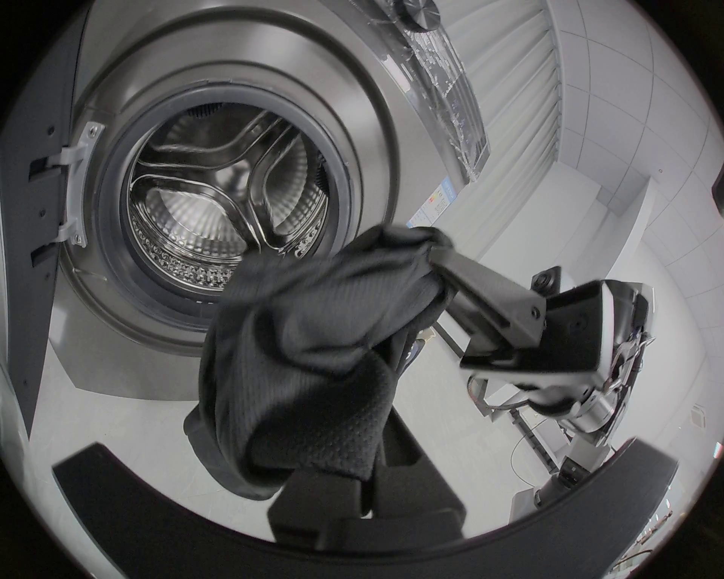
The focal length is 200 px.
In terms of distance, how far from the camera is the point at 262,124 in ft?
1.02

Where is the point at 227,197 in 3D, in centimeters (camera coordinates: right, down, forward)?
(-30.8, -21.2, 37.3)

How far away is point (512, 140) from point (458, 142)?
152.4 centimetres

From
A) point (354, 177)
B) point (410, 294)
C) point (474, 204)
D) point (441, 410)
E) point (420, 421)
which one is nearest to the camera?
point (410, 294)

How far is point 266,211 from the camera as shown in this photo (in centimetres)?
45.6

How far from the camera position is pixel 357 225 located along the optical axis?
11.17 inches

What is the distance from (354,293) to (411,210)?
0.27 metres

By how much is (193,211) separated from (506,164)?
1923 millimetres

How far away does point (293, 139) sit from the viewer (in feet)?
1.23

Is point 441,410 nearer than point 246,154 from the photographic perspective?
No

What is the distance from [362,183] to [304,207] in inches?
13.82

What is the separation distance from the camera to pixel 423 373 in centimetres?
129.6

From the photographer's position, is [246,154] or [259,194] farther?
[259,194]

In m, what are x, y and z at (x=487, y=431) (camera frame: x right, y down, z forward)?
(1.005, 1.138, 1.177)

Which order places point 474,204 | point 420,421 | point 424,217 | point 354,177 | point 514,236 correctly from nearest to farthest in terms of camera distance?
point 354,177, point 424,217, point 420,421, point 474,204, point 514,236

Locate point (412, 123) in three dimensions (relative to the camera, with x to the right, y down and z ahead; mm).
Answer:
(63, -204, 192)

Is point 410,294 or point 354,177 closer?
point 410,294

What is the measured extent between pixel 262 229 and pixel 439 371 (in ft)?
5.29

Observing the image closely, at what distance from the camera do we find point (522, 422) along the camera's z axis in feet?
5.25

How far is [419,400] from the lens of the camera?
1.00m

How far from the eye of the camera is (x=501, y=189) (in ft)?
4.44

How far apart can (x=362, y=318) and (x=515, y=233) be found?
269.0 centimetres

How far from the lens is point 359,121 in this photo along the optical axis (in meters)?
0.18
